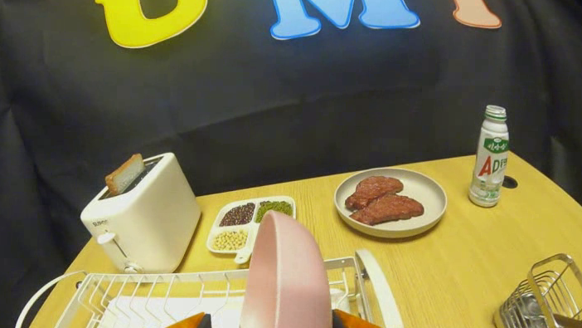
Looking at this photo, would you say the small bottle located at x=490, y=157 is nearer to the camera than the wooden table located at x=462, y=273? no
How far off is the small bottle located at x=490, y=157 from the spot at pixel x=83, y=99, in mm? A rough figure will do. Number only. 972
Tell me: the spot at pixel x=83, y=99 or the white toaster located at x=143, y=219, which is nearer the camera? white toaster located at x=143, y=219
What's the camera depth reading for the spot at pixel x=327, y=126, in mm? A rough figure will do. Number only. 667
